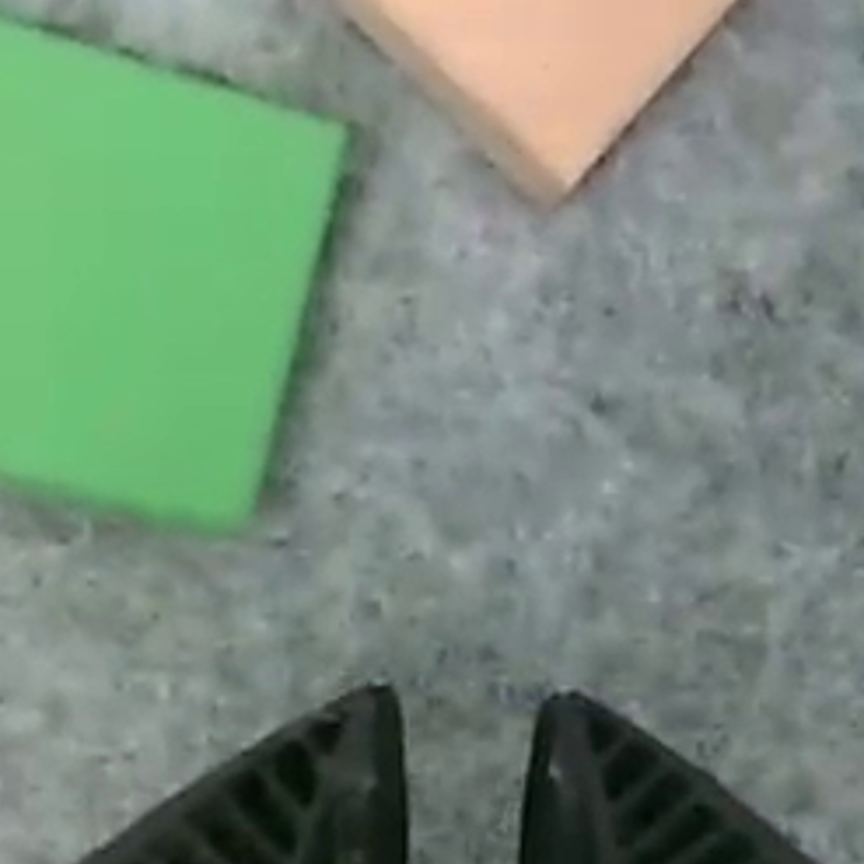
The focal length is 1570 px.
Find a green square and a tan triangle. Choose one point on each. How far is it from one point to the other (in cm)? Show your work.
Green square: pixel (85, 243), depth ~ 12.1 cm
Tan triangle: pixel (543, 26), depth ~ 13.3 cm
Offset across the image ~ 4.1 cm
Depth offset = 13.3 - 12.1 = 1.2 cm
Total distance = sqrt(offset across the image**2 + depth offset**2) = sqrt(4.1**2 + 1.2**2) = 4.3 cm
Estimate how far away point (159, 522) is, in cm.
12.7
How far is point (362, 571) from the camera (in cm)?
13.3
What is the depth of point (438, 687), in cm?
13.4
